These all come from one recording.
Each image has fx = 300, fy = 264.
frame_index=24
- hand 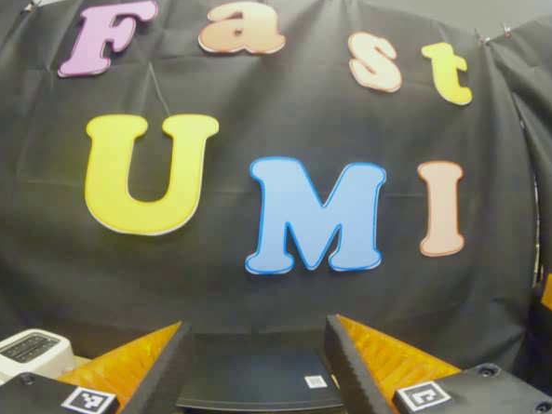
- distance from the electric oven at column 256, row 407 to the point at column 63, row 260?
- Straight line: 60.7 centimetres.
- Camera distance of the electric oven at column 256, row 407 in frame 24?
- 34.1 centimetres, roughly.
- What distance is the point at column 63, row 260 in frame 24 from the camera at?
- It's about 61.2 centimetres away.
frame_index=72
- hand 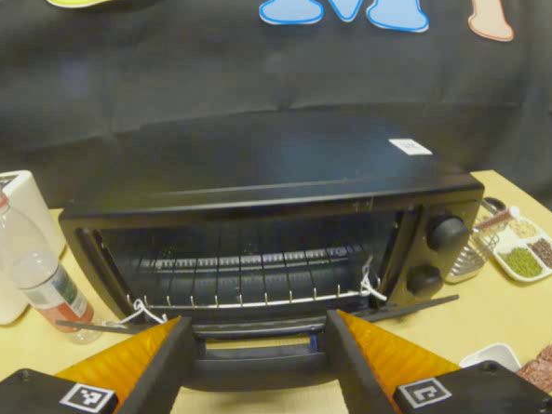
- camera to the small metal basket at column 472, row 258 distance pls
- The camera is 30.3 centimetres from the small metal basket at column 472, row 258.
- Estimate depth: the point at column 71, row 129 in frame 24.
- Close to 63.9 centimetres.
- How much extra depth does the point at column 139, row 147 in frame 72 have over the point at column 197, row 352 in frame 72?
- The point at column 139, row 147 in frame 72 is 16.8 centimetres farther back.
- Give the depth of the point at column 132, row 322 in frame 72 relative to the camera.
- 24.7 centimetres.
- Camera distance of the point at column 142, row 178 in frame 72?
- Roughly 23.0 centimetres from the viewpoint.
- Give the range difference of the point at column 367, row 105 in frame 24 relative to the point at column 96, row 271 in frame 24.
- Around 15.1 centimetres, I think.
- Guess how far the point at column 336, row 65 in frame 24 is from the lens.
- 77.2 centimetres or so.
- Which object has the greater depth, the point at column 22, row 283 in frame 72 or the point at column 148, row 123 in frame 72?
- My answer is the point at column 148, row 123 in frame 72.
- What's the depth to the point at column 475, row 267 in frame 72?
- 31.2 centimetres, roughly.
